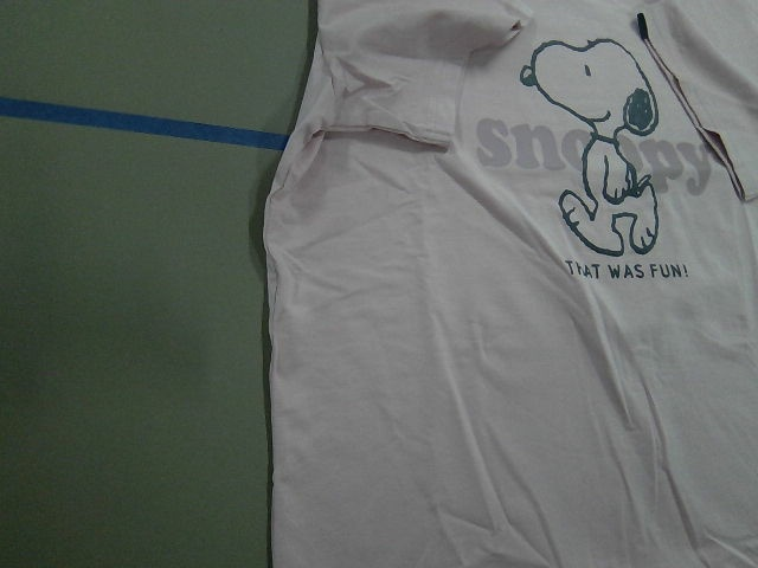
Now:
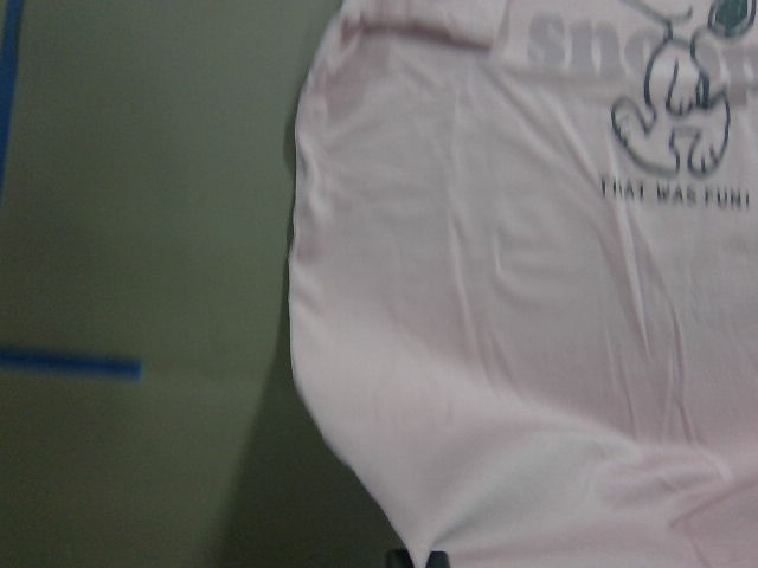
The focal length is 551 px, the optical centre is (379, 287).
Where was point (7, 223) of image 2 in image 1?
out of view
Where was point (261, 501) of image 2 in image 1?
out of view
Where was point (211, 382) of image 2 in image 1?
out of view
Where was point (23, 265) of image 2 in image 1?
out of view
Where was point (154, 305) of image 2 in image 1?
out of view
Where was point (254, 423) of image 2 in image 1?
out of view
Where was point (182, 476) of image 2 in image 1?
out of view
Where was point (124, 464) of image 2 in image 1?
out of view
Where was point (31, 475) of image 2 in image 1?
out of view
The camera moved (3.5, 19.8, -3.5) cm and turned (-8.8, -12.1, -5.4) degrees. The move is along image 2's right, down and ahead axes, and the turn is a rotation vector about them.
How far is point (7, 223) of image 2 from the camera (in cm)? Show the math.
Same point in image 1: out of view, so can't triangulate
Depth by eye ≈ 31.4 cm
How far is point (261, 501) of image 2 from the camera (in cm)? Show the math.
Same point in image 1: out of view, so can't triangulate
Depth by eye ≈ 32.9 cm
